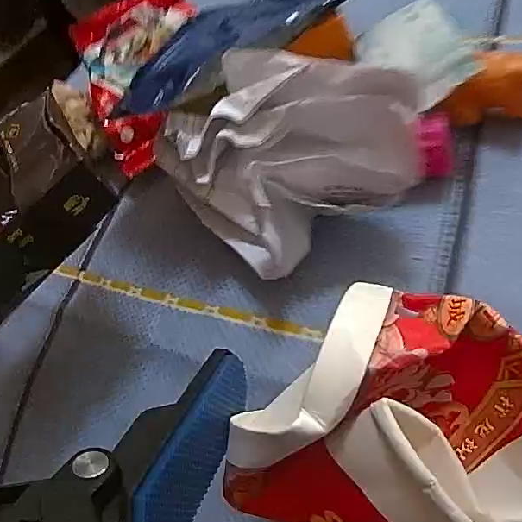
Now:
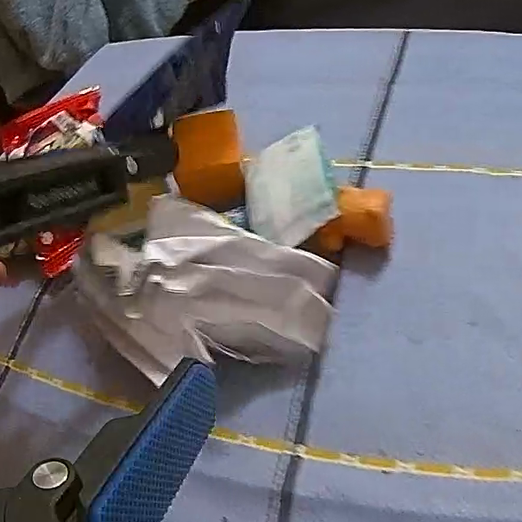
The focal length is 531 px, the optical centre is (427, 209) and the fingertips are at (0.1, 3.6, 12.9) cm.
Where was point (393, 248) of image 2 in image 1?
out of view
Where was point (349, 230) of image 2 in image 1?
[488, 99]
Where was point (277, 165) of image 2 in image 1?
[395, 34]
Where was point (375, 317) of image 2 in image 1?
out of view
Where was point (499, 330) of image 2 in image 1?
out of view
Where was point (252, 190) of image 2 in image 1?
[368, 59]
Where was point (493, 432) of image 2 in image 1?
out of view
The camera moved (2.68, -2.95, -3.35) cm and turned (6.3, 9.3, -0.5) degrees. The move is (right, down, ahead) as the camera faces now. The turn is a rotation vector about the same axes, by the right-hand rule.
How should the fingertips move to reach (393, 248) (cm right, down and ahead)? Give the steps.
Match in image 1: out of view, so can't triangulate
Estimated depth ≈ 24.8 cm
Right of the camera = (x - centre x) * depth / focal length = (393 - 427) * 24.8 / 531 = -1.6 cm
Down from the camera = (y - centre y) * depth / focal length = (248 - 209) * 24.8 / 531 = 1.8 cm
Offset = (right, down, depth) - fingertips = (-1.6, 1.8, 24.8) - (0.1, 3.6, 12.9) = (-1.7, -1.8, 11.9) cm
Between the fingers? no
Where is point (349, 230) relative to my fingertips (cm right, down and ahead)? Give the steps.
Match in image 1: (488, 99)
Lens distortion: small
Without the rotation = (488, 99) rotated by (-6.3, -9.3, 0.5) degrees = (402, 159)
Parallax in y = 159 - 230 = -71 px
Pixels from centre = 159 - 209 = -50 px
Depth = (focal length * move down - pixels from centre * move ahead) / parallax = (531 * (-2.95) - (-50) * (-3.35)) / (-71) = (-1566.45 - 167.5) / (-71) = -1733.95 / (-71) = 24.4 cm
Right of the camera = (x - centre x) * depth / focal length = (349 - 427) * 24.4 / 531 = -3.6 cm
Down from the camera = (y - centre y) * depth / focal length = (230 - 209) * 24.4 / 531 = 1.0 cm
Offset = (right, down, depth) - fingertips = (-3.6, 1.0, 24.4) - (0.1, 3.6, 12.9) = (-3.7, -2.6, 11.5) cm
Between the fingers? no
